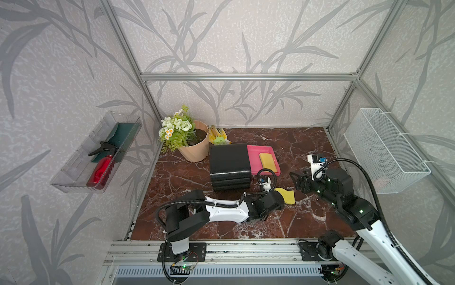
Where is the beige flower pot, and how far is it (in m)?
(195, 152), 0.943 m
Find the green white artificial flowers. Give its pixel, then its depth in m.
(175, 130), 0.814 m
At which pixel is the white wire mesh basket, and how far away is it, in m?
(394, 168), 0.619 m
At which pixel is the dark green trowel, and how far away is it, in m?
(122, 134), 0.768 m
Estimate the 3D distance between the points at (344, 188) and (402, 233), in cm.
51.6
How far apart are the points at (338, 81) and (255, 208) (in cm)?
87.3
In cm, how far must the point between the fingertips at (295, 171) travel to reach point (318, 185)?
13.1
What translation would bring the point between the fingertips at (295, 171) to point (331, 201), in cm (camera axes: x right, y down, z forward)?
5.9, 6.9, -16.6
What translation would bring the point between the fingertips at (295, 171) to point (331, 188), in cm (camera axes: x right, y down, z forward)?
4.8, 2.4, -18.7
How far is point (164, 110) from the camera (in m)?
1.158
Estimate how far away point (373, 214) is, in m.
0.478
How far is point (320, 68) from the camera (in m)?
0.951
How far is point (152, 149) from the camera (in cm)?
114.0
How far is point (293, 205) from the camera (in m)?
0.884
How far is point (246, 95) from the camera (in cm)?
108.4
